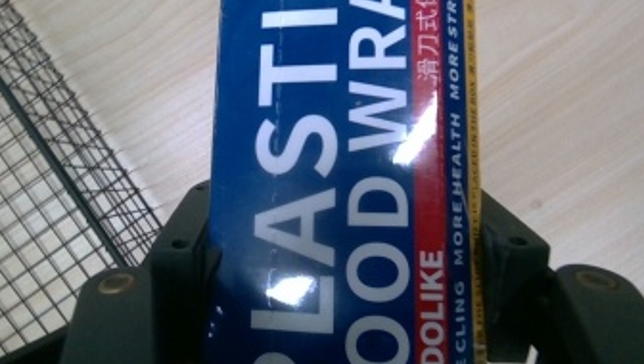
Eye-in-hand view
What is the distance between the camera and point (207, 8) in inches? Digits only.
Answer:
9.2
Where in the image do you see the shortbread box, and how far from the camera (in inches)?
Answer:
Shortbread box not visible.
